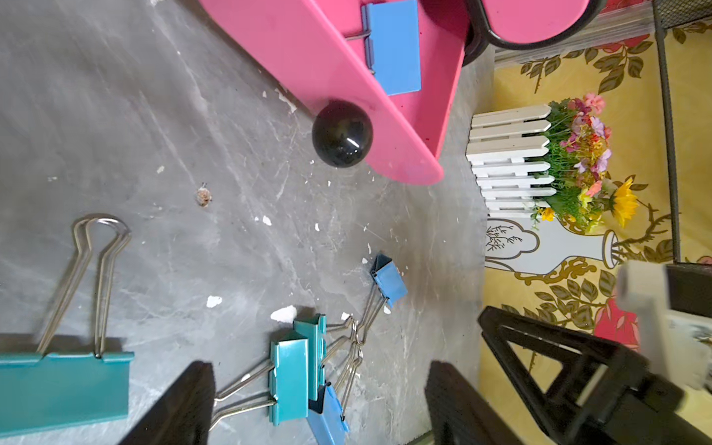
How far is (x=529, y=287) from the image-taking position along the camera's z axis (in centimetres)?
73.2

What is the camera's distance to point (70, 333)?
0.440ft

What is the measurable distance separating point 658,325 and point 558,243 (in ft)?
1.657

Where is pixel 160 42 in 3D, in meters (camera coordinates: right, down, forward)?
(-0.105, -0.091, 0.159)

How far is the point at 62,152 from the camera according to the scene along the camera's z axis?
0.416 feet

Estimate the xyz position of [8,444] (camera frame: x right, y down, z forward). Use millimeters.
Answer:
(-137, 82, 120)

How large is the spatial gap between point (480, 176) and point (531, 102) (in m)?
0.284

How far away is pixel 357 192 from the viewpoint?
32.2cm

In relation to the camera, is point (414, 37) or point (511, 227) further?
point (511, 227)

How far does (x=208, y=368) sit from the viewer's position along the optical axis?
4.04 inches

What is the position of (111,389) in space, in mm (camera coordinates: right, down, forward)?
(-107, 68, 137)

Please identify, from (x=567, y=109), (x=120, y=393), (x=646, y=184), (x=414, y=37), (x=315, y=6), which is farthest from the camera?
(x=646, y=184)

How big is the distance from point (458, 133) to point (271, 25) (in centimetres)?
50.0

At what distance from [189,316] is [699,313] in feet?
1.051

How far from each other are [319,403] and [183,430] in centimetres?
19.6

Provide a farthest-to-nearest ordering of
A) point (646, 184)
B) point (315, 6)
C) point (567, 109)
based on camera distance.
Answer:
point (646, 184) → point (567, 109) → point (315, 6)

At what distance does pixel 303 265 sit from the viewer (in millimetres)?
261

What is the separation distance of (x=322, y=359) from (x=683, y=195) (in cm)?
70.0

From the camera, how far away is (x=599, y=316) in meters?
0.669

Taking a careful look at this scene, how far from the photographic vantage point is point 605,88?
0.730 metres

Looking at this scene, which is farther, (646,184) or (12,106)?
(646,184)

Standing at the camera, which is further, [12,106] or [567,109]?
[567,109]

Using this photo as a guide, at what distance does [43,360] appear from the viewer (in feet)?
0.396
